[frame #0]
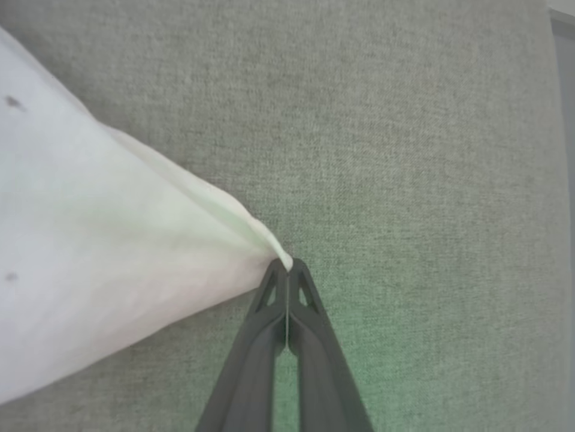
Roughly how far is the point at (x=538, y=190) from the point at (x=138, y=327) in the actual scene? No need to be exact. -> 189mm.
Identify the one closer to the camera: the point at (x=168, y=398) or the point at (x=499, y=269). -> The point at (x=168, y=398).
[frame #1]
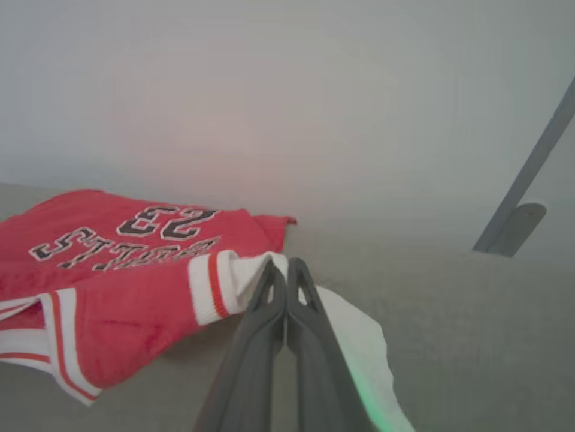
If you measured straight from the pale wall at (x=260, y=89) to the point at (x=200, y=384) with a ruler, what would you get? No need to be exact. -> 288mm.
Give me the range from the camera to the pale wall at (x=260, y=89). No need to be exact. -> 327mm.
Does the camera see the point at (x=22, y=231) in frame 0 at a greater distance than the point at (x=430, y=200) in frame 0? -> No.
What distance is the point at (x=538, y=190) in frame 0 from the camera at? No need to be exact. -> 148mm.
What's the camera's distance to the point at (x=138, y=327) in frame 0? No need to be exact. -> 92mm.
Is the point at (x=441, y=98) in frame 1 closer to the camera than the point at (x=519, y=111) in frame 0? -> No.
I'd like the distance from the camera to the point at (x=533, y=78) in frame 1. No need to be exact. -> 279mm.
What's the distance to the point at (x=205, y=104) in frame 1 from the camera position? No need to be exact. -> 352mm.
